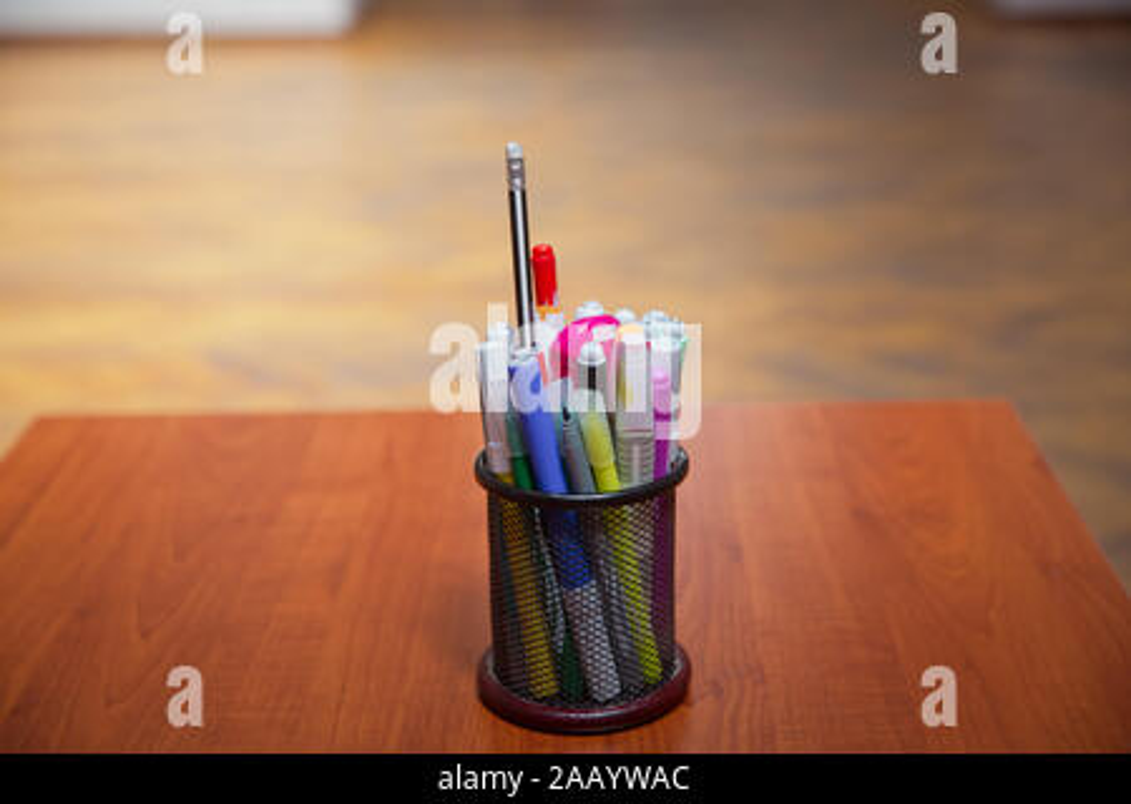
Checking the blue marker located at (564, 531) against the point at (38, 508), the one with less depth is the blue marker located at (564, 531).
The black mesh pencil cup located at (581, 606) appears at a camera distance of 100.7 centimeters.
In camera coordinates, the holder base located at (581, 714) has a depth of 102.7 centimeters.
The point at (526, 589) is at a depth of 101.7 centimeters.
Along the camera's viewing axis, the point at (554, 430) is 98.2 centimeters out.
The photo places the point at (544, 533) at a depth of 100.5 centimeters.
